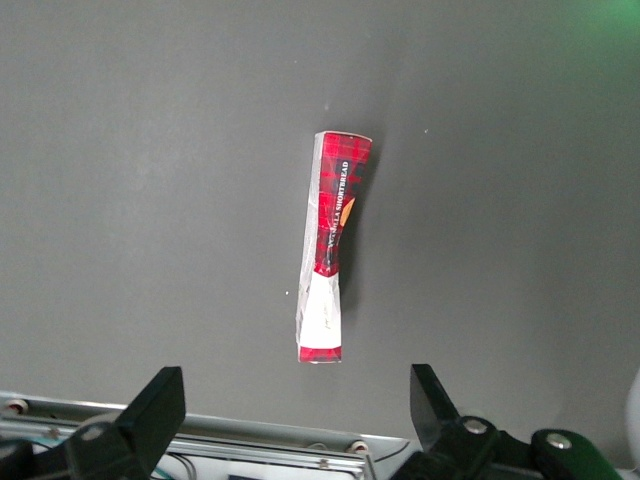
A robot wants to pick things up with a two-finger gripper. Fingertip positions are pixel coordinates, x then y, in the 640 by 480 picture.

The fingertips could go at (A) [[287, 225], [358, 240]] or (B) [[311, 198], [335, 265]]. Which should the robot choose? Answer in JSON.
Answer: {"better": "A", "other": "too_narrow"}

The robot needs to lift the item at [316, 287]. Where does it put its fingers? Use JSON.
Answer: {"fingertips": [[300, 248], [347, 251]]}

